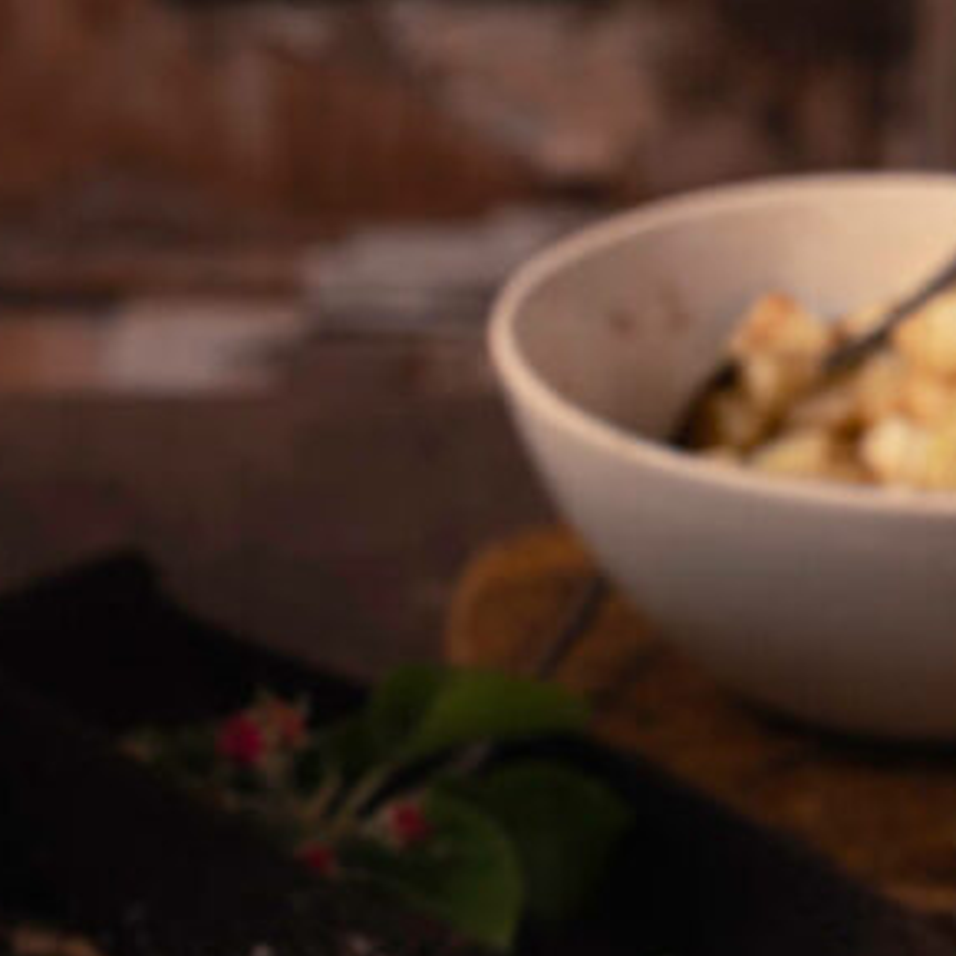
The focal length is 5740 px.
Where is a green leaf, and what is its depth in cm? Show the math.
Position in the image: (476, 707)
Edges: (377, 693), (585, 707)
Apparent size = √((585 − 377)² + (707 − 693)²) = 208 px
Physical size ≈ 3.8 cm
Distance from the camera = focal length × physical size / apparent size = 5740 × 3.8 / 208 = 104.9 cm
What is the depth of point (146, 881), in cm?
101.6
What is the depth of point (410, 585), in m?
1.265
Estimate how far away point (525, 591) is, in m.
1.200
